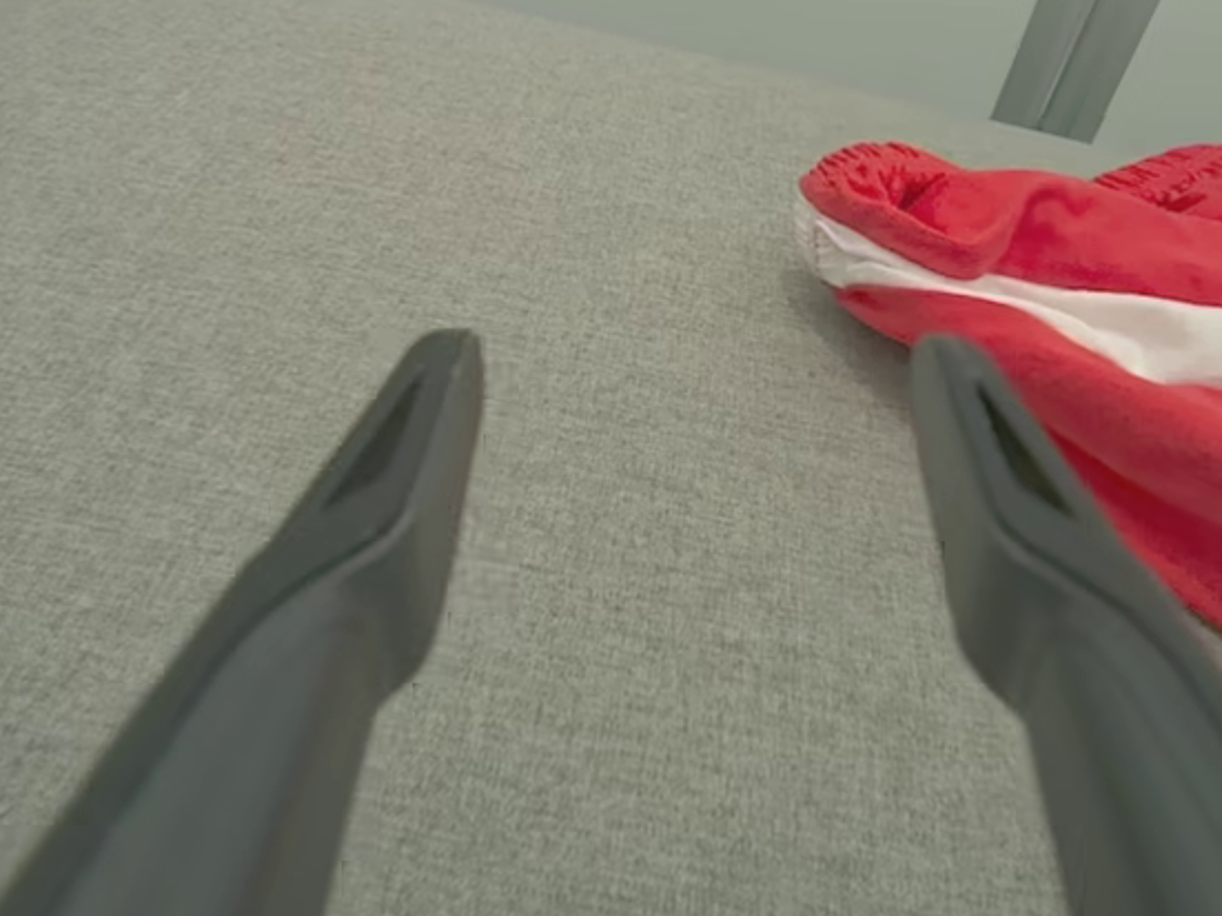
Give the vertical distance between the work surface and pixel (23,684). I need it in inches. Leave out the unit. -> 0
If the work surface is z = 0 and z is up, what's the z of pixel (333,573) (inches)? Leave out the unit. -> 5
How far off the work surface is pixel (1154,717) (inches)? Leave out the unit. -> 5
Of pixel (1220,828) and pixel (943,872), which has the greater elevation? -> pixel (1220,828)
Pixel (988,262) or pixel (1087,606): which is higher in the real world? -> pixel (1087,606)
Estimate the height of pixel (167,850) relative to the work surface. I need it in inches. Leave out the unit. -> 5
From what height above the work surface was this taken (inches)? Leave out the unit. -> 7
